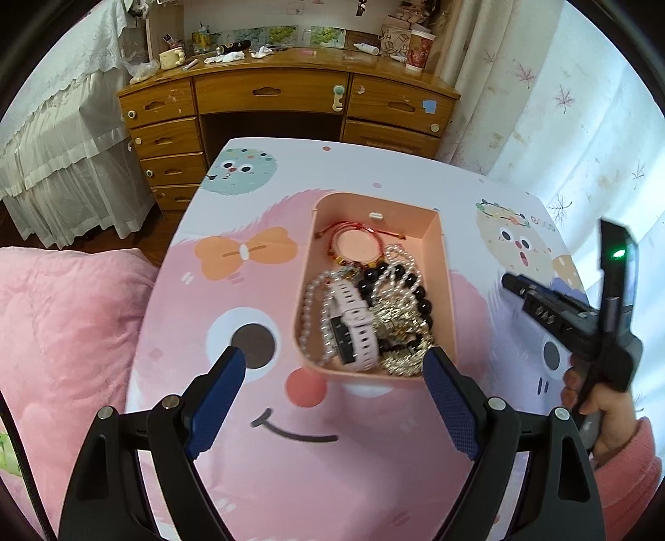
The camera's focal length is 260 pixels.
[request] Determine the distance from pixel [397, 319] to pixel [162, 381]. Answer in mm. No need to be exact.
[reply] 222 millimeters
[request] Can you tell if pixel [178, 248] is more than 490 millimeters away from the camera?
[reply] No
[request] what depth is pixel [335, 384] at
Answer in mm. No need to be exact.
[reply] 202 millimeters
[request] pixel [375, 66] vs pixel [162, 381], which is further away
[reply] Pixel [375, 66]
